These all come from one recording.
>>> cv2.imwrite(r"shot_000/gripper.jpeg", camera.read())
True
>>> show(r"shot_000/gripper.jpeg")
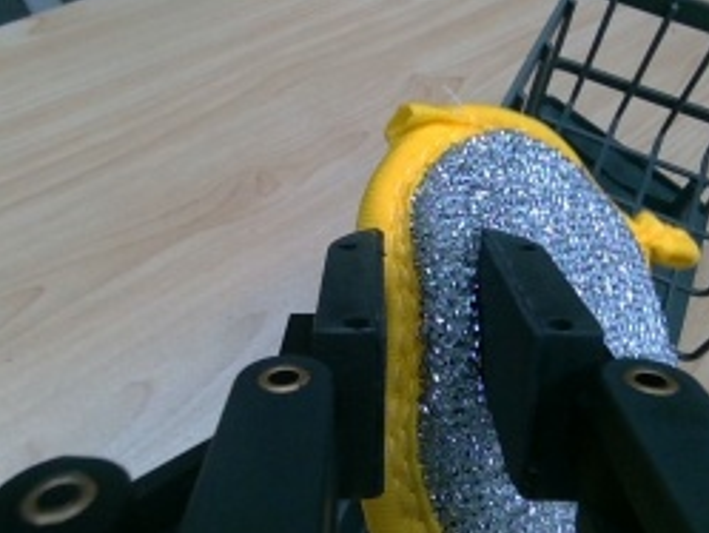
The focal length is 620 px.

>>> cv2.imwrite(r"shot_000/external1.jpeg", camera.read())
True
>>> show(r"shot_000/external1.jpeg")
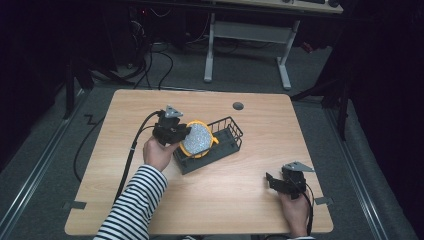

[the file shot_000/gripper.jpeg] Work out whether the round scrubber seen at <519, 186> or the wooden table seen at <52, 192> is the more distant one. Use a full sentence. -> Of the round scrubber seen at <519, 186> and the wooden table seen at <52, 192>, the one with the larger depth is the wooden table.
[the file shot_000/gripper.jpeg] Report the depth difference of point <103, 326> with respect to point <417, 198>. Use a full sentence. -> Measured from the camera, point <103, 326> sits behind point <417, 198> by 13.4 cm.
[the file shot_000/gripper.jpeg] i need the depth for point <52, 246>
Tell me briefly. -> Looking through the camera, point <52, 246> is about 26.8 cm away.
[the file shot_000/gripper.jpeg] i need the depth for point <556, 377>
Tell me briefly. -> Point <556, 377> appears at a camera distance of 7.5 cm.
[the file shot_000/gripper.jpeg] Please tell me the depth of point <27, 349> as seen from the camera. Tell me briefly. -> From the lens, point <27, 349> is about 24.3 cm away.
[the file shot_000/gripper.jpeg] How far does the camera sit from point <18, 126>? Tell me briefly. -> The distance from the camera to point <18, 126> is 30.4 cm.
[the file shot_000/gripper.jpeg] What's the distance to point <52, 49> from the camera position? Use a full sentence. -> Relative to the camera, point <52, 49> sits at a depth of 33.4 cm.
